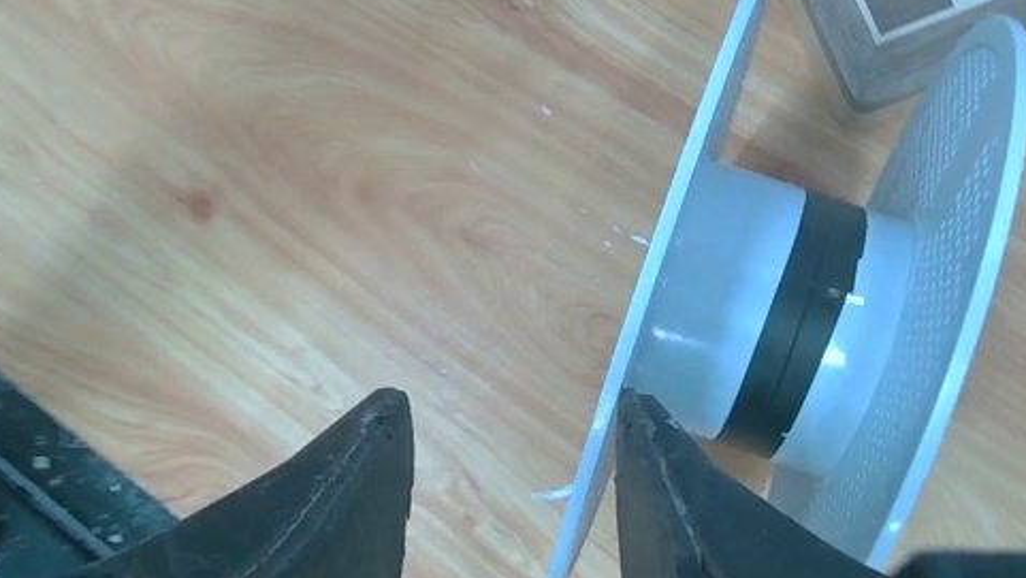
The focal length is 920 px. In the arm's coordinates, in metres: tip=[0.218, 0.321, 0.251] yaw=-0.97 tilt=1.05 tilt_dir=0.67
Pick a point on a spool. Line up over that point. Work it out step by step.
Spool: at (809, 301)
Going straight down, the gripper lands at: (595, 441)
Error right in the image ≈ 0.065 m
Error up in the image ≈ 0.033 m
Image right, in the arm's axes = (cos(yaw), sin(yaw)) = (cos(-0.97), sin(-0.97)) = (0.565, -0.825)
Image up, in the arm's axes = (-sin(yaw), cos(yaw)) = (0.825, 0.565)
Move = error right × image right + error up × image up = 0.065 × (0.565, -0.825) + 0.033 × (0.825, 0.565) = (0.064, -0.035) m
Goal = tip + move = (0.218, 0.321) + (0.064, -0.035) = (0.282, 0.286) m
Length of the move = √(0.064² + (-0.035)²) = 0.073 m
Lined up before moving (within 0.02 m)? 0.073 ≥ 0.02, so no
